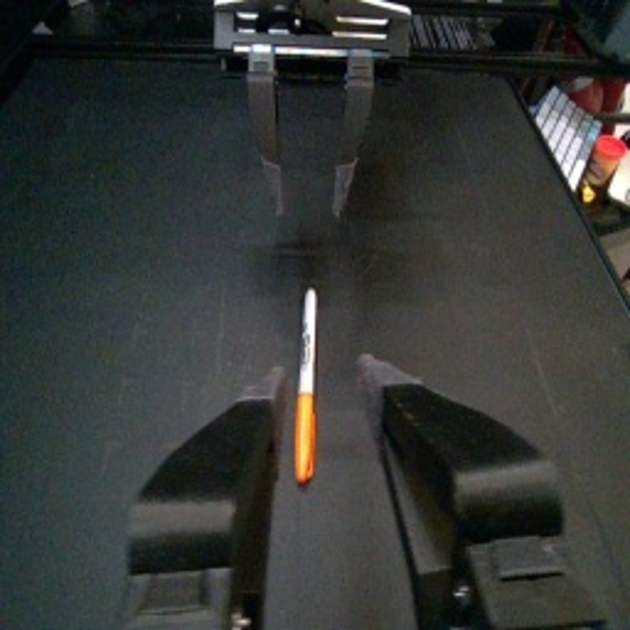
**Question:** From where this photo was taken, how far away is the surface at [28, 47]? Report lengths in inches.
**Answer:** About 21.5 inches from the camera.

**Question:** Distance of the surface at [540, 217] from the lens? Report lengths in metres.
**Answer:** Roughly 0.422 metres.

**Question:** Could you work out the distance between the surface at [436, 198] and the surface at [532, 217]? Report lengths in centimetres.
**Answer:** They're about 10.6 centimetres apart.

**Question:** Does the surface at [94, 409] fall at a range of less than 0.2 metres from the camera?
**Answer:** no

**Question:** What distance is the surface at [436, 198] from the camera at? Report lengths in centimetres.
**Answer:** About 43.0 centimetres.

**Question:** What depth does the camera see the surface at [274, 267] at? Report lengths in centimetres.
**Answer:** Roughly 37.3 centimetres from the viewpoint.

